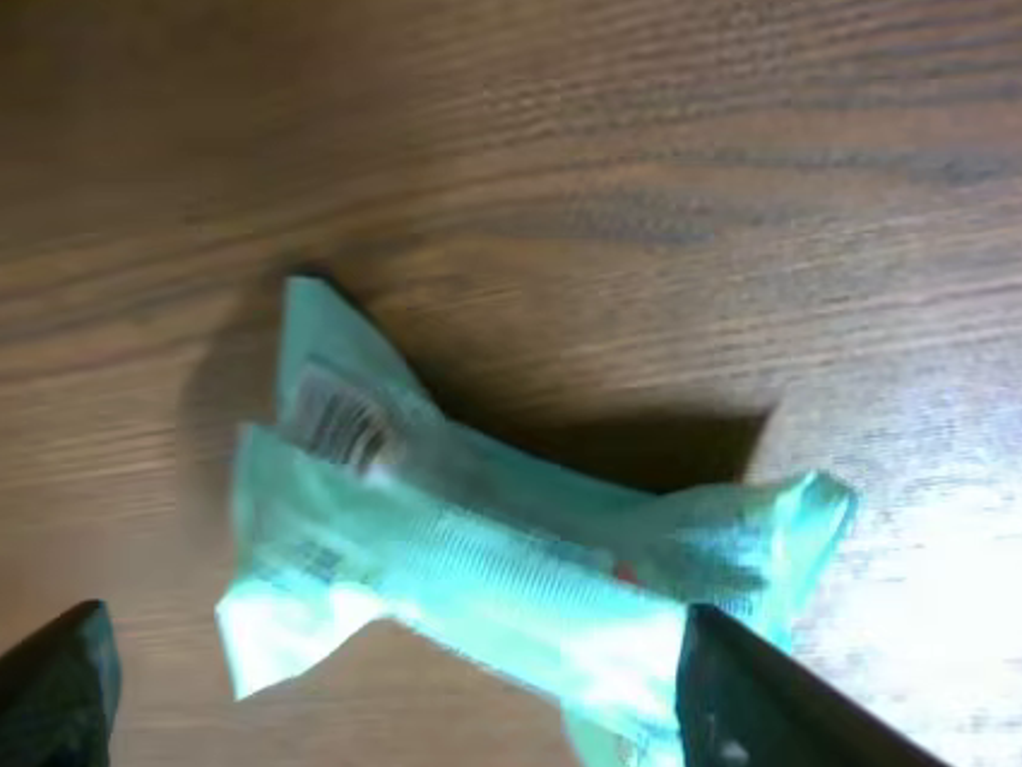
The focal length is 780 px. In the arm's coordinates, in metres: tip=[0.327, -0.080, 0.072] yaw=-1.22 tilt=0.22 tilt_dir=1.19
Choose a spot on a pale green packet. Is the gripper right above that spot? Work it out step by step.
Pale green packet: at (482, 554)
Where the gripper would land: (455, 432)
Gap right in the image: about 0.007 m
Gap up in the image: about -0.012 m
Image right, in the arm's axes = (cos(yaw), sin(yaw)) = (cos(-1.22), sin(-1.22)) = (0.344, -0.939)
Image up, in the arm's axes = (-sin(yaw), cos(yaw)) = (0.939, 0.344)
Move = gap right * image right + gap up * image up = 0.007 * (0.344, -0.939) + (-0.012) * (0.939, 0.344) = (-0.009, -0.011) m
Goal = tip + move = (0.327, -0.080) + (-0.009, -0.011) = (0.318, -0.091) m
Distance to move = sqrt((-0.009)^2 + (-0.011)^2) = 0.014 m
Lined up (within 0.02 m)? 0.014 < 0.02, so yes
